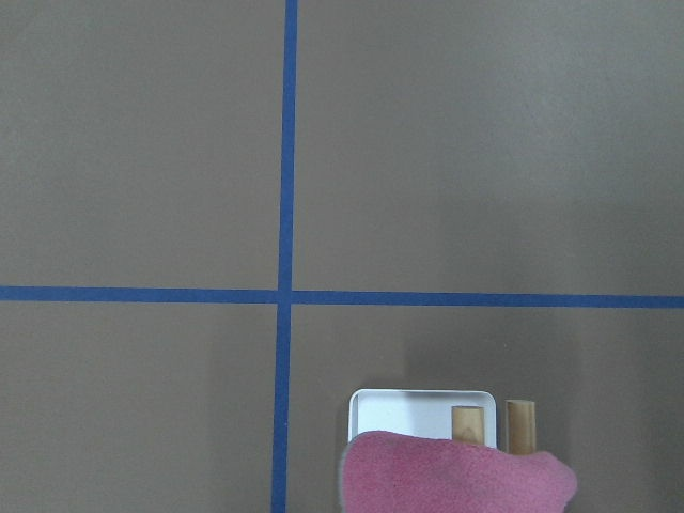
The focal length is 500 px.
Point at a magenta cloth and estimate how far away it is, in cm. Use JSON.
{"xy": [395, 472], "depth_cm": 23.6}
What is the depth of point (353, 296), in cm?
37.2
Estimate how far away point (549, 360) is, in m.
0.382
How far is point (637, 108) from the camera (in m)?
0.437
